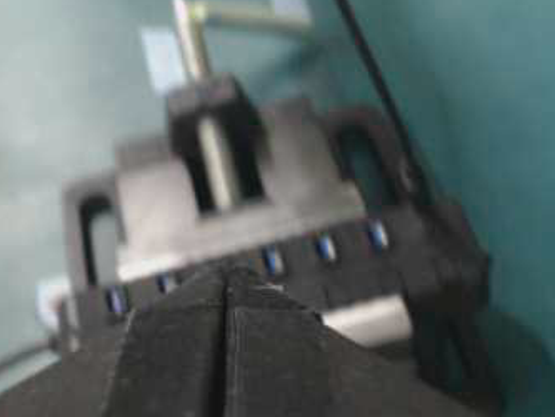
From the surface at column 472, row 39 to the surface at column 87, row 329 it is 10.8 in.
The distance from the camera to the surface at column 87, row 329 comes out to 15.9 in.
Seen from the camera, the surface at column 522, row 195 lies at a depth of 19.4 in.
